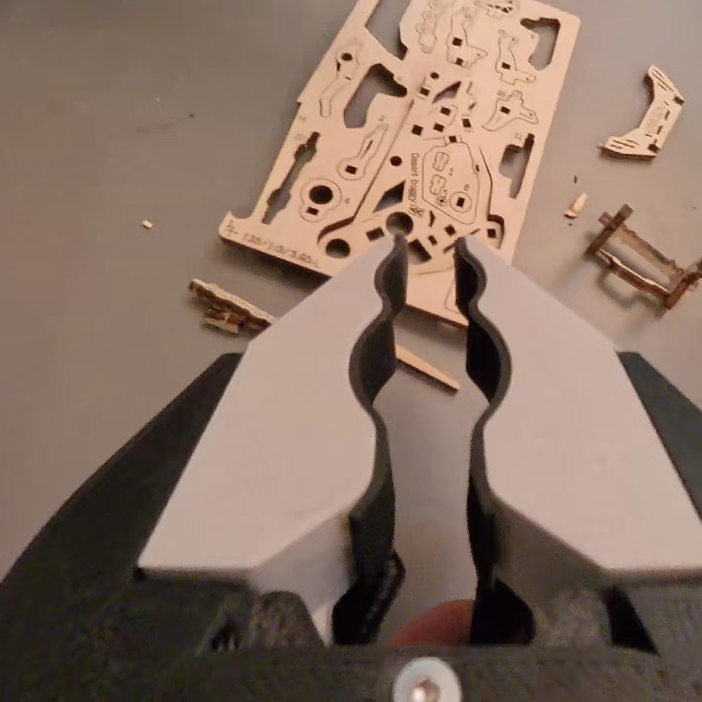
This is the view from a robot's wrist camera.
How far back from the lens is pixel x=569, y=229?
20.0 centimeters.
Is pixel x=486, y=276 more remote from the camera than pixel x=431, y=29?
No.
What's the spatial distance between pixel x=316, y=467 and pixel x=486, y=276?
5.5 centimeters.
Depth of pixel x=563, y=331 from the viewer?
9.5 centimeters.
